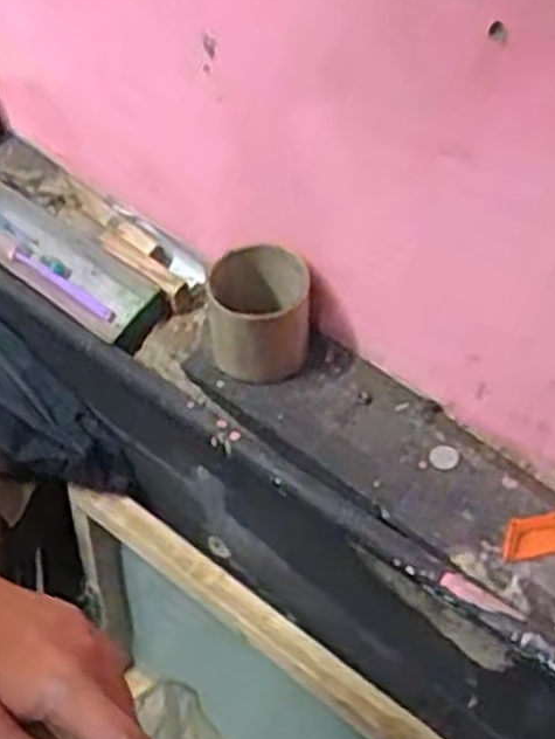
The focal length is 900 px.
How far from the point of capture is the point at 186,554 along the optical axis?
102.9 cm

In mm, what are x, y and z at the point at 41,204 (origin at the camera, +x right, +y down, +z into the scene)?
(-276, -193, 1040)

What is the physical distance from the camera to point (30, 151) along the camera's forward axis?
1098mm

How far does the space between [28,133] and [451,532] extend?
0.717 m

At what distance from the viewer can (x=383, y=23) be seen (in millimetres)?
590

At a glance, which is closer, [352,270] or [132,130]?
[352,270]

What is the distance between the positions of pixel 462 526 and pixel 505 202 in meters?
0.257

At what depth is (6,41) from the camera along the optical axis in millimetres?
1011

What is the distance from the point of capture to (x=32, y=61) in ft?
3.239

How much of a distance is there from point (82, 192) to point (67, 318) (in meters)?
0.200

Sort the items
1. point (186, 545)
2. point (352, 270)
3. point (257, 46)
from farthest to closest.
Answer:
point (186, 545) → point (352, 270) → point (257, 46)

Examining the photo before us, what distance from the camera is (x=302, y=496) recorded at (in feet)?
2.464

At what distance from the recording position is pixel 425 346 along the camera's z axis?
75.2 cm

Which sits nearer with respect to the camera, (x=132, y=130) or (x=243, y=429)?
(x=243, y=429)

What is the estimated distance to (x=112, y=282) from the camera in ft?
3.123

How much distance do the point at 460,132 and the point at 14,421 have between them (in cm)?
65.4

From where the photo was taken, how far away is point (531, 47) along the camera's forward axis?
21.36 inches

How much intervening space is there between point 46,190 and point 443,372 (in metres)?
0.565

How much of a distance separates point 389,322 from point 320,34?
242mm

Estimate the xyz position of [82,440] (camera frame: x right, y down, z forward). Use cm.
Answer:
(-23.1, 8.4, 104.3)

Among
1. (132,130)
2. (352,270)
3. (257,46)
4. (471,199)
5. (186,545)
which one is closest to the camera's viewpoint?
(471,199)

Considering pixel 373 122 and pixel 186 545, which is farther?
pixel 186 545

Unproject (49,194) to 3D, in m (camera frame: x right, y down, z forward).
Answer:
(-0.271, -0.207, 1.059)
